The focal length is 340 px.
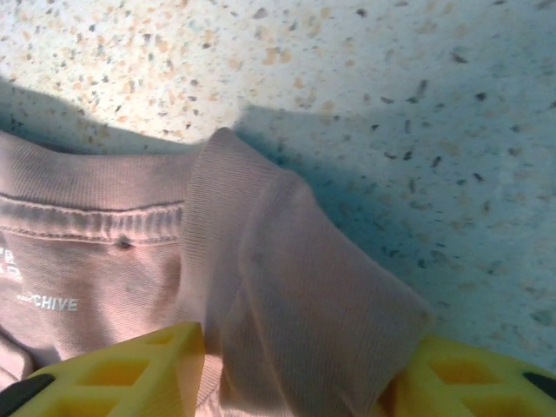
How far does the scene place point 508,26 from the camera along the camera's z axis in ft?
0.224

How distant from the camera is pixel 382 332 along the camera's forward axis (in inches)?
2.65

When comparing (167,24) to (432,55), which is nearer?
(432,55)

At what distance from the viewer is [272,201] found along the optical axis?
0.078 meters

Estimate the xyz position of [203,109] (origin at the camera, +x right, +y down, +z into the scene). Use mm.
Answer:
(-22, -29, 98)

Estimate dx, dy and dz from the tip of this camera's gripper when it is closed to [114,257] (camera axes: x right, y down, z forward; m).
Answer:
(-0.050, -0.021, 0.007)

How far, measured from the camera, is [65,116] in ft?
0.387

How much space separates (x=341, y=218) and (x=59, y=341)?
93 millimetres

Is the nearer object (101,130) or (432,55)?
(432,55)

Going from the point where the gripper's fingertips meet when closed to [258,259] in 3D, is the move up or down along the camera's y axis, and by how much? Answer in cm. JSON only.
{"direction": "up", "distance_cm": 2.4}

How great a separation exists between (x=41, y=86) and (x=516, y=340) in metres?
0.164

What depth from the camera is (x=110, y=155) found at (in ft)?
0.373

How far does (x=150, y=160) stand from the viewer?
0.332 feet

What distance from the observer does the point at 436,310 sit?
8.5 cm

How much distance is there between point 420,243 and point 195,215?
0.185 feet

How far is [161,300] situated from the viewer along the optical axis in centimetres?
9.7

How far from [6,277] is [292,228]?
10.2cm

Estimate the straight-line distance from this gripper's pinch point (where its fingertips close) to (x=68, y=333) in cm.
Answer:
6.6

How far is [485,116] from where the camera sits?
2.87 inches

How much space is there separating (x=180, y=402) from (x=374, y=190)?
67 mm

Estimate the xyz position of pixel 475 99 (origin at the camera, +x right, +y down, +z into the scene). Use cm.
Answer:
(4.2, -2.4, 7.3)

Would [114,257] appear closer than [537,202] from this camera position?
No

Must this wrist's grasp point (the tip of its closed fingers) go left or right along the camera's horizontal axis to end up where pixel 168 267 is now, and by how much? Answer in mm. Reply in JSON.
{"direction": "left", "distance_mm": 33}

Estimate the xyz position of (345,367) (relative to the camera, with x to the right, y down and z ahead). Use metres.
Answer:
(0.014, 0.032, 0.069)
